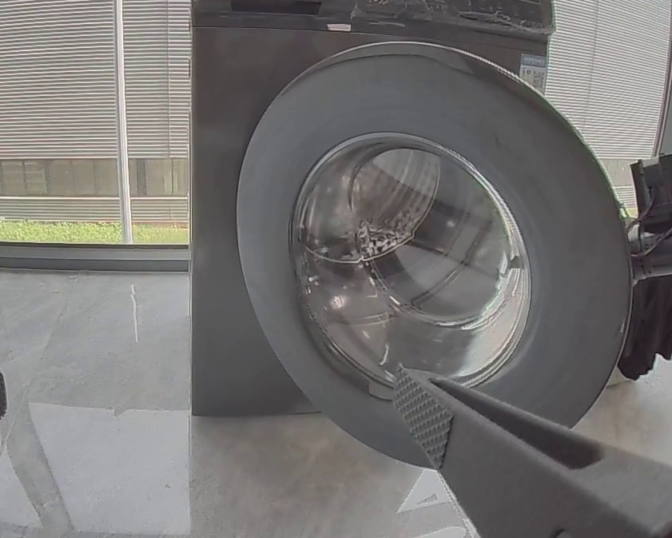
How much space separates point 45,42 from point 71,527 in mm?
1161

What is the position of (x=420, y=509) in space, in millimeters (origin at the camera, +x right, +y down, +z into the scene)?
(163, 413, 720)

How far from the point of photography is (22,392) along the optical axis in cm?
71.0

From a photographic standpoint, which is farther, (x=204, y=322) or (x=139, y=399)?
(x=139, y=399)

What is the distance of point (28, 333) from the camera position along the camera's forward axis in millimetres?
856

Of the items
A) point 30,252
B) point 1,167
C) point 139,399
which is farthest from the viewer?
point 30,252

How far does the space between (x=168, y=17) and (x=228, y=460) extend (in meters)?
1.079

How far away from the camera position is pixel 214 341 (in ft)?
2.255

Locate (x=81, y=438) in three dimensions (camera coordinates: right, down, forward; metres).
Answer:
(-0.443, 0.345, 0.677)

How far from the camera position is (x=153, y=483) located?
2.136ft

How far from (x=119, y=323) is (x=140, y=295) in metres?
0.136

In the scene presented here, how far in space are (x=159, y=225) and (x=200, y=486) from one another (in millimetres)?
815

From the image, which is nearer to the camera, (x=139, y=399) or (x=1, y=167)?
(x=139, y=399)

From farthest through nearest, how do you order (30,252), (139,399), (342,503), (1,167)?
(30,252), (1,167), (139,399), (342,503)

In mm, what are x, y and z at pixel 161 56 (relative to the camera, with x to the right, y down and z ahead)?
(-457, -582, 969)

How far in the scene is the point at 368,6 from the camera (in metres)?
0.490

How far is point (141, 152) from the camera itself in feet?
3.562

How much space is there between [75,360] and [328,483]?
0.598 m

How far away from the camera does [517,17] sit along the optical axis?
0.574m

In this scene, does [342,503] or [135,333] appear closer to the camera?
[342,503]

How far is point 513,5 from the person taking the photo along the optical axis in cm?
56.6

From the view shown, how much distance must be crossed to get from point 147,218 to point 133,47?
531 millimetres

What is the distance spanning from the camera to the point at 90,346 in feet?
2.902
